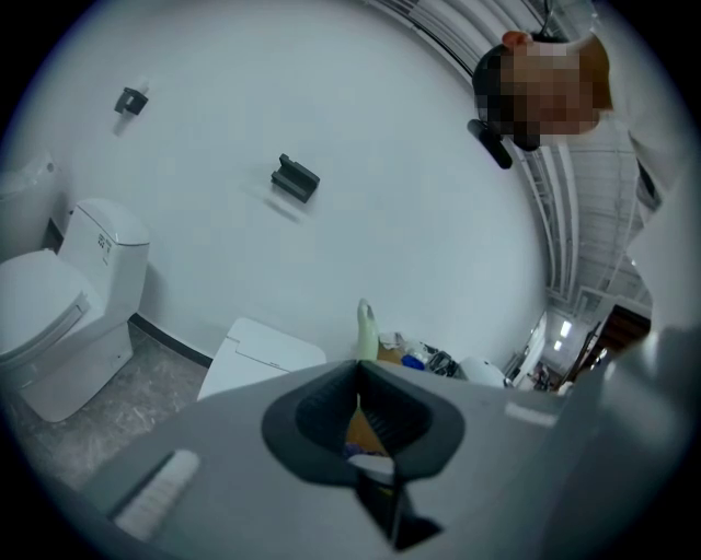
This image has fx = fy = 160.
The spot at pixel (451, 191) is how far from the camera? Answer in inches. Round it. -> 31 in
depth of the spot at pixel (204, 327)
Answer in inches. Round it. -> 24 in
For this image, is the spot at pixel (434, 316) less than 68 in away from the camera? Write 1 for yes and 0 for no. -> 1
